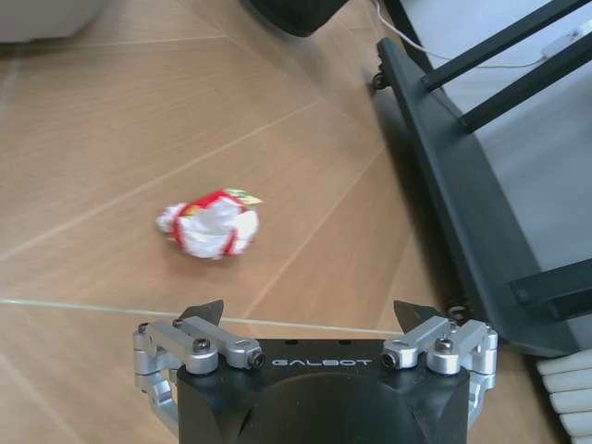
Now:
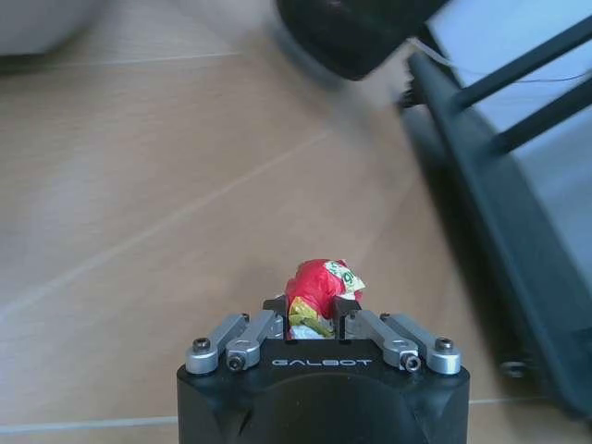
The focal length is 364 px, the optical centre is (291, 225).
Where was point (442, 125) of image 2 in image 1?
[406, 105]
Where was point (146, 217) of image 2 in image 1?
[153, 171]
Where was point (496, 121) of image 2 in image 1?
[460, 104]
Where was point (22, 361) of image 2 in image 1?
[74, 265]
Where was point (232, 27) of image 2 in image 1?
[218, 12]
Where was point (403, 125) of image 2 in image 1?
[374, 105]
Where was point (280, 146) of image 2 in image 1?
[261, 120]
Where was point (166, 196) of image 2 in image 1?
[168, 156]
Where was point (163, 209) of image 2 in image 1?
[166, 166]
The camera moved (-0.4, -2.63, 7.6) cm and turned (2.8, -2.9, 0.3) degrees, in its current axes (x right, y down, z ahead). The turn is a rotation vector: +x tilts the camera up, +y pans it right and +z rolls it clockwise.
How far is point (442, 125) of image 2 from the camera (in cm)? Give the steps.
Match in image 1: (406, 105)
Lens distortion: small
Without the rotation = (406, 105) rotated by (-2.8, 2.9, -0.3) degrees = (424, 122)
Parallax in x = 424 - 442 = -18 px
Pixels from centre = 424 - 291 = 133 px
Depth = (focal length * move right - pixels from centre * move ahead) / parallax = (364 * (-0.4) - 133 * 7.6) / (-18) = (-145.6 - 1010.8) / (-18) = -1156.4 / (-18) = 64.2 cm
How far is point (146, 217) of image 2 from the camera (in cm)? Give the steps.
Match in image 1: (153, 171)
Lens distortion: small
Without the rotation = (153, 171) rotated by (-2.8, 2.9, -0.3) degrees = (174, 191)
Parallax in x = 174 - 146 = 28 px
Pixels from centre = 174 - 291 = -117 px
Depth = (focal length * move right - pixels from centre * move ahead) / parallax = (364 * (-0.4) - (-117) * 7.6) / 28 = (-145.6 - (-889.2)) / 28 = 743.6 / 28 = 26.6 cm
